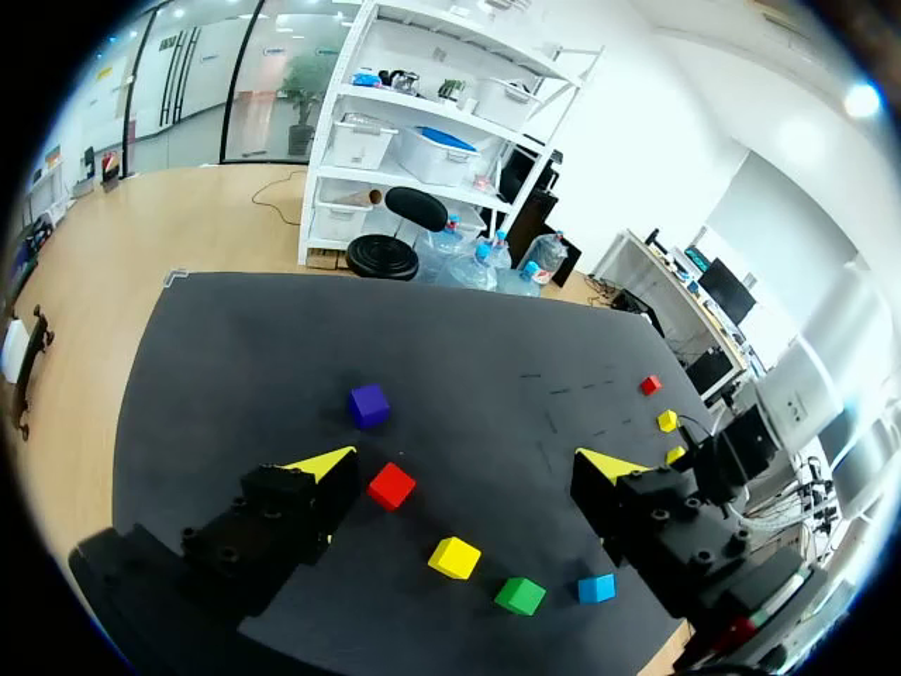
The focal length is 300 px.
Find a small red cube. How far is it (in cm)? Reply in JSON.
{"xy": [392, 485], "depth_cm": 22.2}
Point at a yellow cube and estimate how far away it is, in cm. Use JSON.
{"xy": [455, 556], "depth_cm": 19.8}
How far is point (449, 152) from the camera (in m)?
1.171
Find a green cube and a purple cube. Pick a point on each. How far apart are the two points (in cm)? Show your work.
Green cube: at (521, 595), depth ≈ 18.8 cm
Purple cube: at (370, 409), depth ≈ 26.2 cm
Difference across the image ≈ 21.1 cm
Depth difference = 26.2 − 18.8 = 7.4 cm
Distance = √(difference across the image² + depth difference²) = √(21.1² + 7.4²) = 22.4 cm
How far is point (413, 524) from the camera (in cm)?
23.0
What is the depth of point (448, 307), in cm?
45.2
